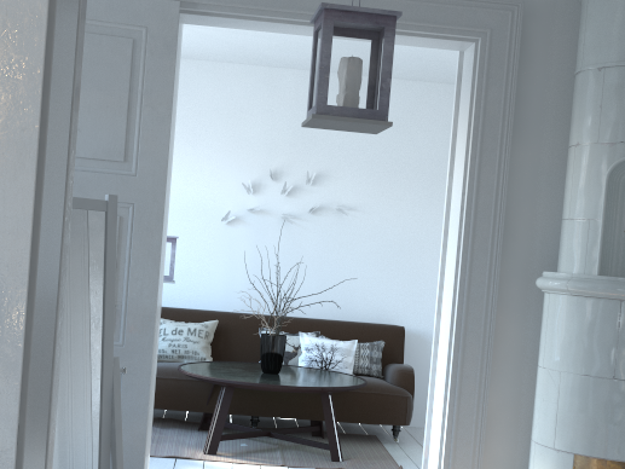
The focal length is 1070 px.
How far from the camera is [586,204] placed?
4.35 meters

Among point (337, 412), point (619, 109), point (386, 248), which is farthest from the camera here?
point (386, 248)

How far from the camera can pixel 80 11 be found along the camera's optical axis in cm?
187

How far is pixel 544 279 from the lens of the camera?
4.42 m

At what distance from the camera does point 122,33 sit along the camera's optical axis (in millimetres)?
4508

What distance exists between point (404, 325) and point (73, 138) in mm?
6998

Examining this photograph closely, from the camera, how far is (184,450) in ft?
22.5

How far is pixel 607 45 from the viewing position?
4.34m

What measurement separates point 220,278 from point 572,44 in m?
4.42

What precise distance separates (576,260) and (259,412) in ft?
12.3

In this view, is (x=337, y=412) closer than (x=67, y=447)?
No

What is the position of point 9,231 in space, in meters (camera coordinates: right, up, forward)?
(-0.43, 0.00, 1.52)

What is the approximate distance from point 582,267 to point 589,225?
173 millimetres

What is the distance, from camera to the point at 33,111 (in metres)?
1.53

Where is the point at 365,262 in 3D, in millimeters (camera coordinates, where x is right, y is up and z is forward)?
(431, -233, 8697)

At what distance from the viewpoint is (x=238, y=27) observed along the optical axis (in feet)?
15.8

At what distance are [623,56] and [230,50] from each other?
4.29 m

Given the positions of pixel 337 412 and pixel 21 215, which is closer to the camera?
pixel 21 215

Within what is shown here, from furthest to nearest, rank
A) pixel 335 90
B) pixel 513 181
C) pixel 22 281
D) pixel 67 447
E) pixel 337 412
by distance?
pixel 337 412, pixel 513 181, pixel 67 447, pixel 335 90, pixel 22 281

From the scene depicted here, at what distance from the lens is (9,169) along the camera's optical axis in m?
1.52

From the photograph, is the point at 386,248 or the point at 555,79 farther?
the point at 386,248

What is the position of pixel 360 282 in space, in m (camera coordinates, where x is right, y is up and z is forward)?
(0.39, -0.39, 8.69)

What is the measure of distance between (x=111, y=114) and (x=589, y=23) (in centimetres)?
200
